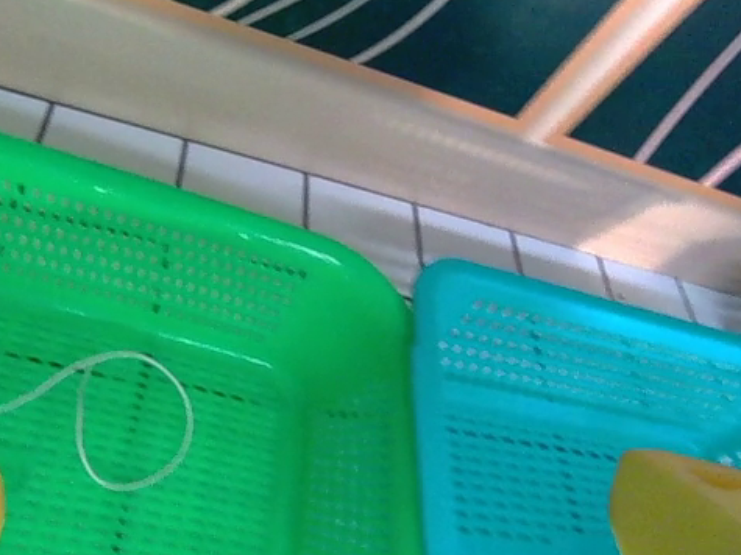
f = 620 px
Input: What is the forward (approach-axis) distance from the jaw tips to the light blue basket at [542, 379]?
Output: 273 millimeters
Input: How much more forward travel do the fingers need to be level with the green basket at [56, 258]?
Output: 230 millimeters
Input: Would you say the light blue basket at [542, 379] is left or right of the gripper?
Output: right
Input: How far must I translate sideways so my jaws align with the green basket at [56, 258]?
Output: left 132 millimeters
